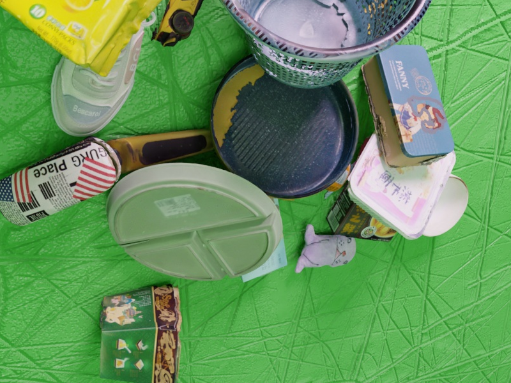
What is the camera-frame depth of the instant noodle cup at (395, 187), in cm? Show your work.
Edge pixels: (452, 151), (411, 239)
Real size across the line of sight ≈ 14.4 cm
Apparent size = √((452 - 411)² + (239 - 151)²) = 97 px
Focal length ≈ 590 px
Depth = focal length · real size / apparent size = 590 · 14.4 / 97 = 87.6 cm
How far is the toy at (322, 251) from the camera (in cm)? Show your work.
Edge pixels: (302, 249), (356, 249)
Real size across the line of sight ≈ 8.8 cm
Apparent size = 356 - 302 = 54 px
Depth = focal length · real size / apparent size = 590 · 8.8 / 54 = 96.1 cm
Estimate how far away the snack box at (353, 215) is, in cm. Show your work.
Edge pixels: (343, 189), (391, 240)
Real size across the line of sight ≈ 11.2 cm
Apparent size = √((391 - 343)² + (240 - 189)²) = 70 px
Depth = focal length · real size / apparent size = 590 · 11.2 / 70 = 94.4 cm
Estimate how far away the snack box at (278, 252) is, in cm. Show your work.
Edge pixels: (276, 198), (244, 282)
Real size across the line of sight ≈ 13.2 cm
Apparent size = √((276 - 244)² + (282 - 198)²) = 90 px
Depth = focal length · real size / apparent size = 590 · 13.2 / 90 = 86.5 cm
